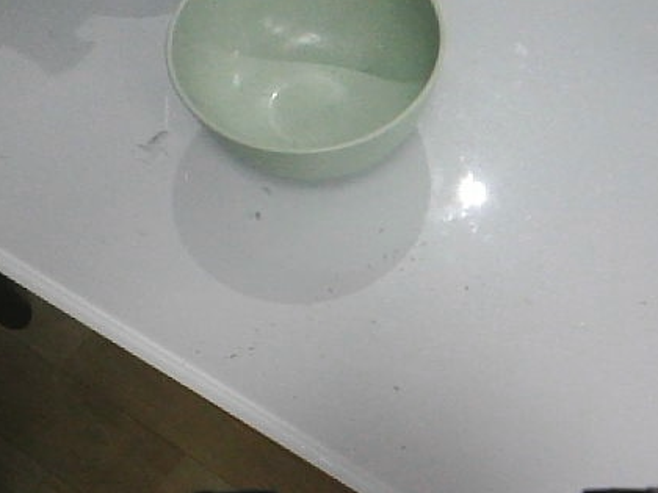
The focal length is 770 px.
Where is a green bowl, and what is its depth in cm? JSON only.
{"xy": [312, 75], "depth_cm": 44.2}
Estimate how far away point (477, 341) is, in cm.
37.9
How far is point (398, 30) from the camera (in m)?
0.412
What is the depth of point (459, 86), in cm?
44.0
